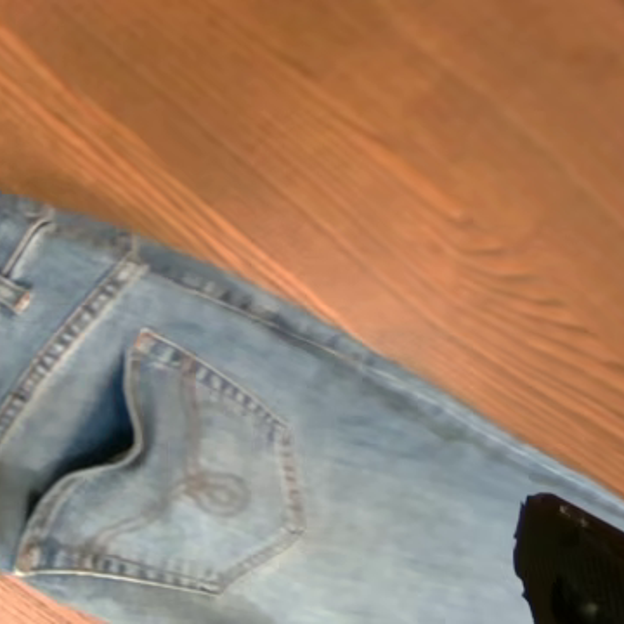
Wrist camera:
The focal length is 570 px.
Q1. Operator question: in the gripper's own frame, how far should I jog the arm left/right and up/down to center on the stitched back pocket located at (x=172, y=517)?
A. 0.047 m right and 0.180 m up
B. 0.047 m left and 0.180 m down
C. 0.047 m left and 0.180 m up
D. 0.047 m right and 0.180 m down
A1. B. 0.047 m left and 0.180 m down

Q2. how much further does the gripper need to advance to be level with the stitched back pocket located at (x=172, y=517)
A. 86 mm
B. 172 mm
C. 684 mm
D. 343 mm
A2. B. 172 mm

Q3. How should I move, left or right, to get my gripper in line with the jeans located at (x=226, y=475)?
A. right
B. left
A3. B. left

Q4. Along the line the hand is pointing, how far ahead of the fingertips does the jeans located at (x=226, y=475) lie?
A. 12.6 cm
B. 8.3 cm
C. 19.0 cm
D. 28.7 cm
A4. C. 19.0 cm

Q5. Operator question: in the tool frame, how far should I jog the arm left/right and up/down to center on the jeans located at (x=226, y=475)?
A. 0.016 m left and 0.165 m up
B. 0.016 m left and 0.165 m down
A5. B. 0.016 m left and 0.165 m down

